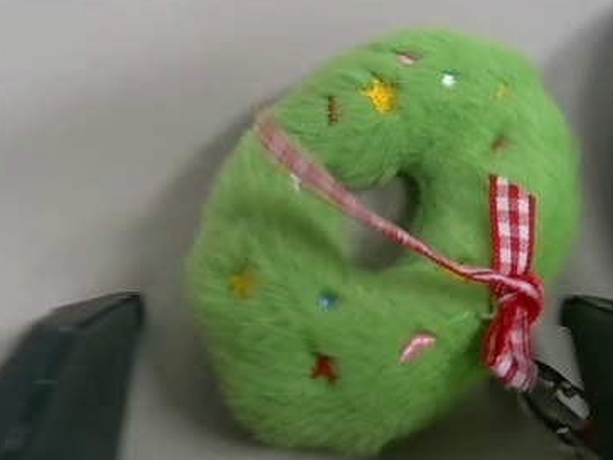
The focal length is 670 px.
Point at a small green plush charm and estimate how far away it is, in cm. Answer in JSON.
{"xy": [337, 354], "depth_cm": 8.9}
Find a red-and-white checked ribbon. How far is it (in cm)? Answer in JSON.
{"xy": [512, 208], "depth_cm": 10.0}
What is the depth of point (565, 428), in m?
0.103
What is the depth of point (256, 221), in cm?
9.3
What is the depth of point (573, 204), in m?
0.106
